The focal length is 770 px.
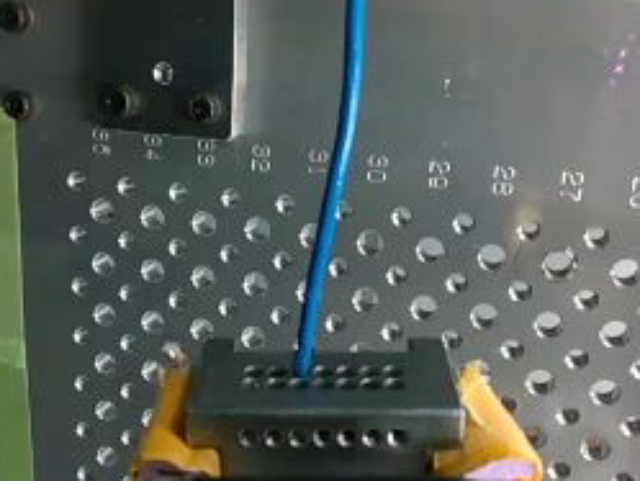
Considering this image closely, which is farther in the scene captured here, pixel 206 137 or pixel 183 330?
pixel 183 330

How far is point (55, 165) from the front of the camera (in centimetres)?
28.3

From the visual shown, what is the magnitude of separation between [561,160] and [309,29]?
3.47 inches

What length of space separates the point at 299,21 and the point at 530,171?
0.283ft

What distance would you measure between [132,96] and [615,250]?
164 millimetres

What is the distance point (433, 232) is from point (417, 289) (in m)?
0.020

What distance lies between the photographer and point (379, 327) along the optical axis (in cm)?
26.5

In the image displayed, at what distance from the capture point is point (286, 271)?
10.59 inches

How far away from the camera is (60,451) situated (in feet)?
1.023

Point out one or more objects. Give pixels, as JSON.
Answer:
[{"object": "blue cable", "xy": [340, 150]}]

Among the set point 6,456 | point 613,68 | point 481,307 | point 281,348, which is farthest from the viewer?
point 6,456

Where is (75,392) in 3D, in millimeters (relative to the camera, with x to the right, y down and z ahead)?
(-97, 60, 303)

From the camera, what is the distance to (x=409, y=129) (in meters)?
0.248

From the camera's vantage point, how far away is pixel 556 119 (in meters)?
0.236

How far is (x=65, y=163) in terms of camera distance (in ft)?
0.924

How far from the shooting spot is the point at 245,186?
0.266 metres

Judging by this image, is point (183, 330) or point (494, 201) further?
point (183, 330)

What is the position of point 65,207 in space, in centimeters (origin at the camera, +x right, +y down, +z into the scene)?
(-9.4, -1.2, 28.6)
